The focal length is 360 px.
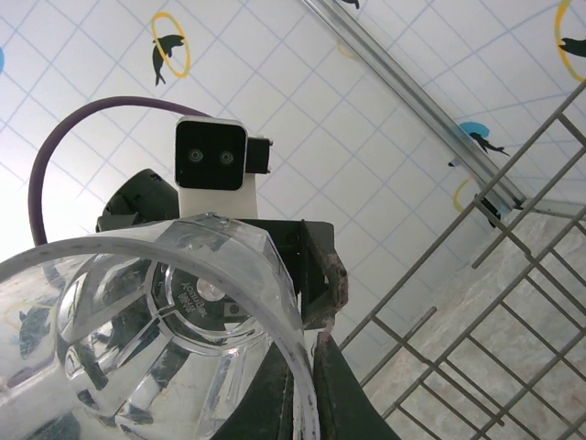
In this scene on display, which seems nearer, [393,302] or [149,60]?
[149,60]

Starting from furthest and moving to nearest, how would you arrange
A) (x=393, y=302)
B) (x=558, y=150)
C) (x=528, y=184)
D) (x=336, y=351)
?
(x=393, y=302)
(x=528, y=184)
(x=558, y=150)
(x=336, y=351)

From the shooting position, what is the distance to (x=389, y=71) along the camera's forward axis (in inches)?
25.28

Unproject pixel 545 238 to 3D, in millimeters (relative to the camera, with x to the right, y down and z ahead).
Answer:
(380, 28, 541)

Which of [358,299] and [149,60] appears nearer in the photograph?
[149,60]

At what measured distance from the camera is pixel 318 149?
685 mm

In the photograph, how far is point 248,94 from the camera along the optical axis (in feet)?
2.171

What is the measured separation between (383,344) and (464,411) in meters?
0.291

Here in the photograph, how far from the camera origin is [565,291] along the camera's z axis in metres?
0.292

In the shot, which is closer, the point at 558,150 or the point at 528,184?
the point at 558,150

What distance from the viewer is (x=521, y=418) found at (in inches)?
15.01

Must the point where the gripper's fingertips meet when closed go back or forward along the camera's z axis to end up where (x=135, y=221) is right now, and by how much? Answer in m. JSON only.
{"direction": "forward", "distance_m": 0.099}

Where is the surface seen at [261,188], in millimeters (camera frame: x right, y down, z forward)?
(-68, -62, 692)

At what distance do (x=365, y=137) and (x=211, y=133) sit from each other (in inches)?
20.51

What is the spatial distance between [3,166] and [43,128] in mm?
105

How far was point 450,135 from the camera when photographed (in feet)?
2.181

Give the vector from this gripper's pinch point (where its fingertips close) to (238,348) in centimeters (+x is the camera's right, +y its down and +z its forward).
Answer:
(-2.5, 1.5, 4.4)

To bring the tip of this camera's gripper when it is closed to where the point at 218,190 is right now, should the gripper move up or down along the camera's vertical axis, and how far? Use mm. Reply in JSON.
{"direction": "up", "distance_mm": 54}

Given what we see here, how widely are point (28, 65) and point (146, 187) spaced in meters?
0.560

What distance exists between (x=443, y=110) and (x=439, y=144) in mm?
68

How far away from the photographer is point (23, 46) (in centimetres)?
62.7

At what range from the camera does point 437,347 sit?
0.561 meters

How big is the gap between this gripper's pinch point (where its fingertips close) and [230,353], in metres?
0.054

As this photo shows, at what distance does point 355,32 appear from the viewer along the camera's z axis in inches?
24.66

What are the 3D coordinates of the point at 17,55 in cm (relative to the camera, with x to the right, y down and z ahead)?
(-49.4, -29.3, 62.9)

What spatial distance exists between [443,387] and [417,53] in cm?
50.2

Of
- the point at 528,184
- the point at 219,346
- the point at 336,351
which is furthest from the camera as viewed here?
the point at 528,184
